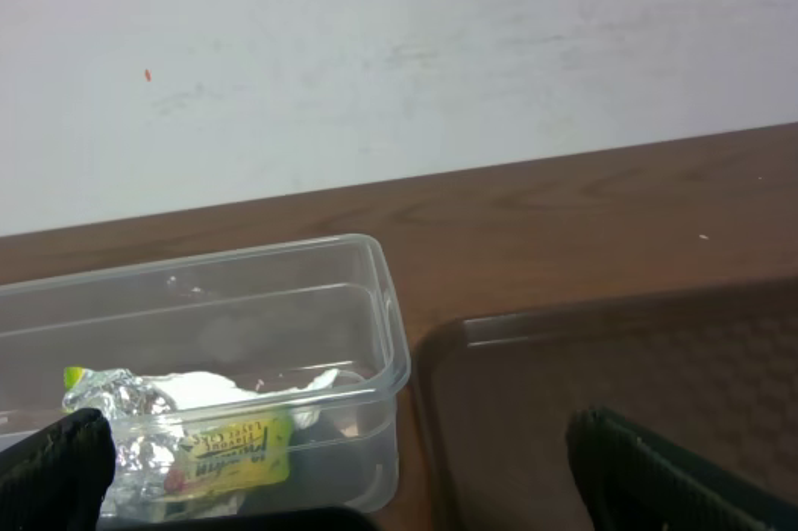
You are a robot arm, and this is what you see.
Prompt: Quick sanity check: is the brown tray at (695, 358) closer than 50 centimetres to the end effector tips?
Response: Yep.

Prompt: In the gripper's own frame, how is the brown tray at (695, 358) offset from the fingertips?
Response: 22.3 centimetres right, 11.8 centimetres down, 17.5 centimetres forward.

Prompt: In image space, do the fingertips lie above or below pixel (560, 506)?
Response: Above.

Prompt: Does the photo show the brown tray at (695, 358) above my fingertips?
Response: Yep.

